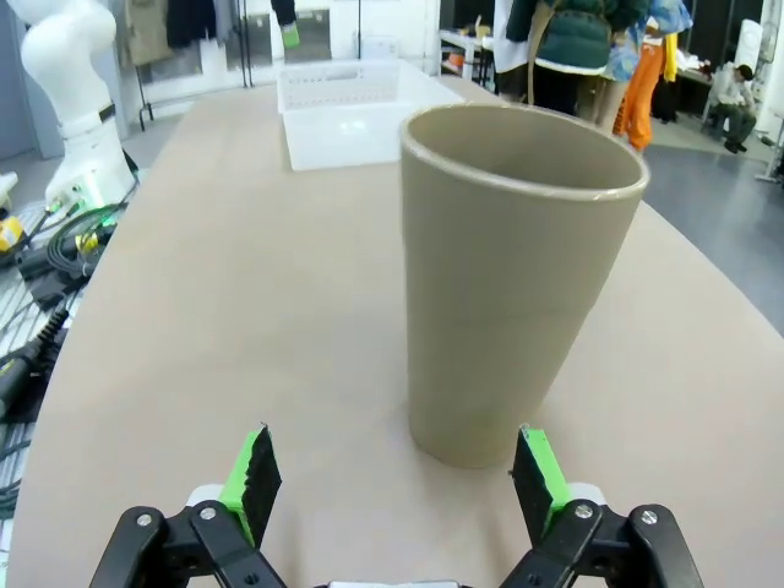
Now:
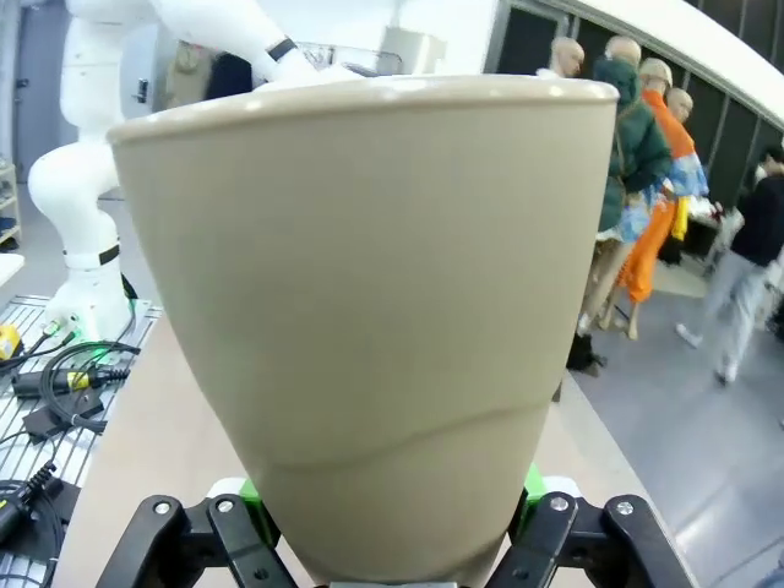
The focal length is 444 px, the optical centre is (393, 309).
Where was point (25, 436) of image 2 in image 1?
[34, 307]
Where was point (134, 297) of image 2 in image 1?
[135, 168]
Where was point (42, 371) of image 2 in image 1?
[48, 244]
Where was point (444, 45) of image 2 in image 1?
out of view
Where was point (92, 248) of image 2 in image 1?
[89, 109]
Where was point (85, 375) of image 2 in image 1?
[93, 235]
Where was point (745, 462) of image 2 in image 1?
[772, 297]
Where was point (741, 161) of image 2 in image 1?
[723, 16]
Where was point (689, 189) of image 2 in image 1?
[674, 25]
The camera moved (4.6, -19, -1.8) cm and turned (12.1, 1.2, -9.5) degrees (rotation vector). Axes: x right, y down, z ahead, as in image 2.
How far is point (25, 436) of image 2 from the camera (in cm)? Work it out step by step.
In image 1: (34, 307)
Lens distortion: too large to triangulate
Estimated depth ≈ 51.5 cm
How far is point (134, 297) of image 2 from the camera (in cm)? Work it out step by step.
In image 1: (135, 168)
Lens distortion: too large to triangulate
Estimated depth ≈ 86.3 cm
